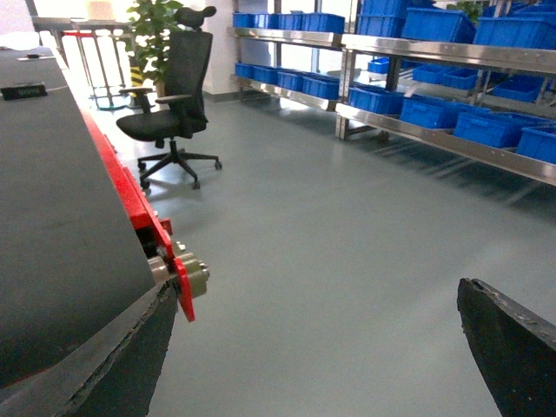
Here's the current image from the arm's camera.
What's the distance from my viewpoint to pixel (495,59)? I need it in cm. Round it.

about 197 centimetres

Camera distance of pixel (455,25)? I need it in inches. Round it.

about 84 inches

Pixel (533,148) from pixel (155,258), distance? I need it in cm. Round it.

about 225 centimetres

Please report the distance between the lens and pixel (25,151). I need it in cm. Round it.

about 81 centimetres

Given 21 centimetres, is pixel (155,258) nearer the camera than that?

no

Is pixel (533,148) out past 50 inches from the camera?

yes

